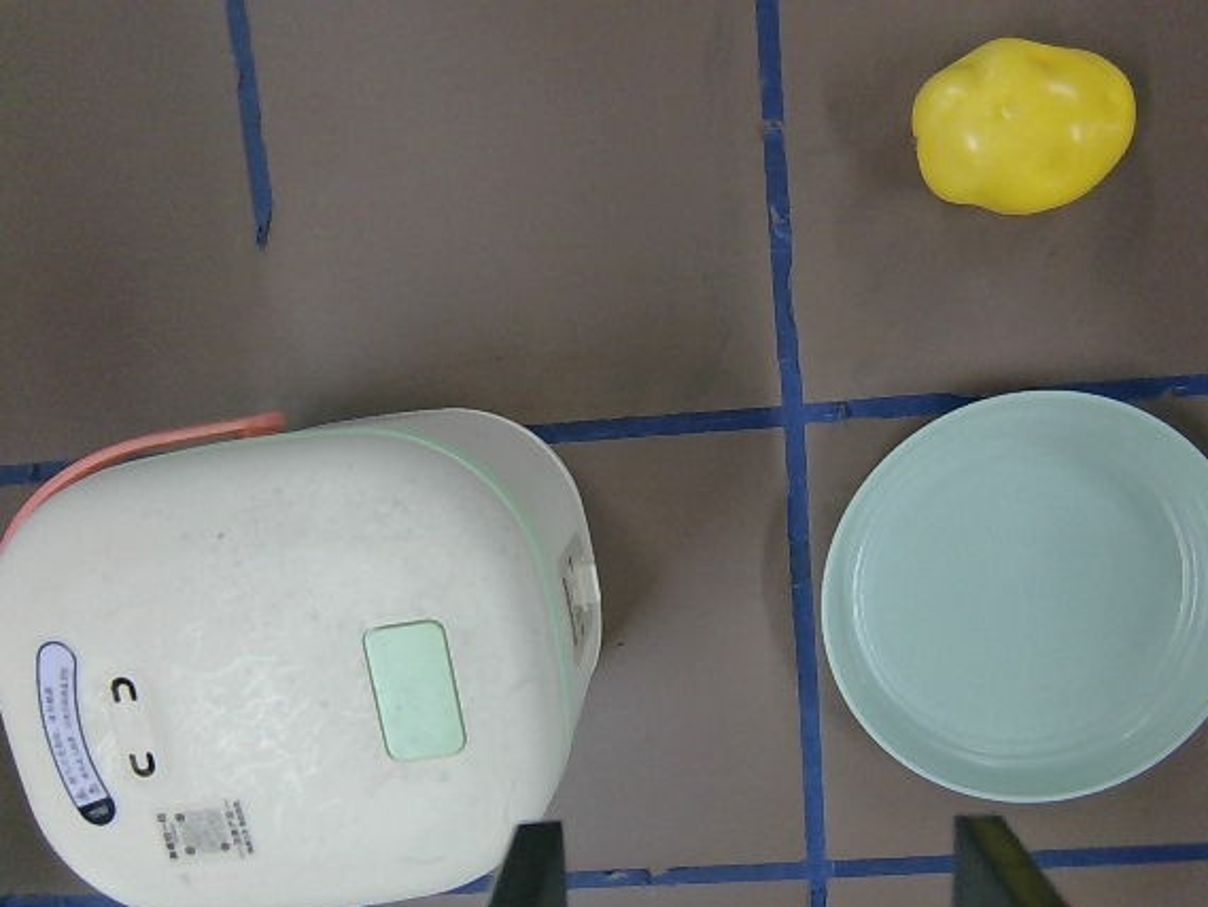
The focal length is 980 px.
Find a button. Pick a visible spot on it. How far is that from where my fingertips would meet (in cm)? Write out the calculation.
Where the fingertips would meet: at (758, 872), depth: about 16.0 cm
Button: at (408, 653), depth: about 31.0 cm
Ahead = object depth - fingertip depth = 31.0 - 16.0 = 15.0 cm
Right of the fingertips: about -10.0 cm
Down from the fingertips: about -1.3 cm
Distance = sqrt(ahead^2 + right^2 + down^2) = sqrt(15.0^2 + (-10.0)^2 + (-1.3)^2) = 18.1 cm
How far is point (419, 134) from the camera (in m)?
0.46
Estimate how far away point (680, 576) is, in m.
0.49
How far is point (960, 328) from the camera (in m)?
0.47
